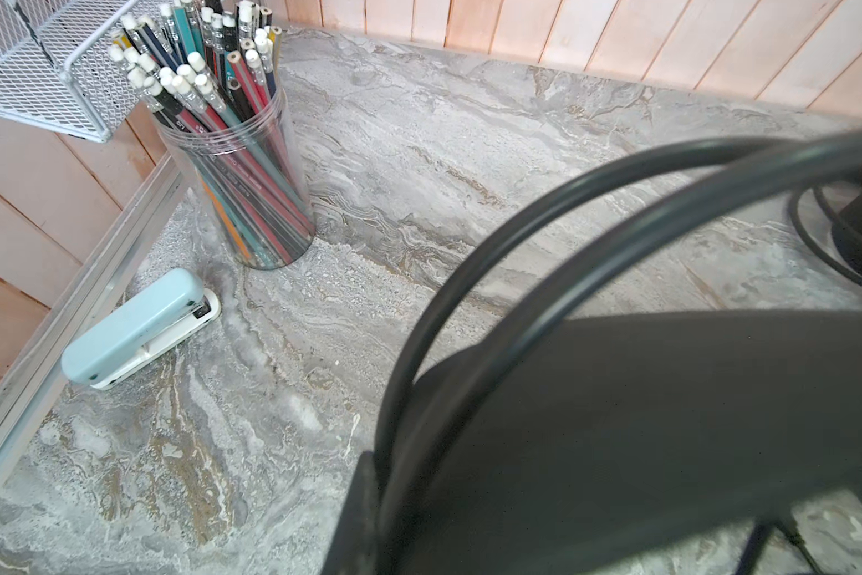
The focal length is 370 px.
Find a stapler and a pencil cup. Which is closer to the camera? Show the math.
Stapler: at (169, 310), depth ≈ 27.7 cm
Pencil cup: at (243, 162), depth ≈ 24.7 cm
Comparison: 24.7 < 27.7
Answer: pencil cup
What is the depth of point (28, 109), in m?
0.239
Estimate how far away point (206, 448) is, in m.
0.272
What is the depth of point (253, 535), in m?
0.248
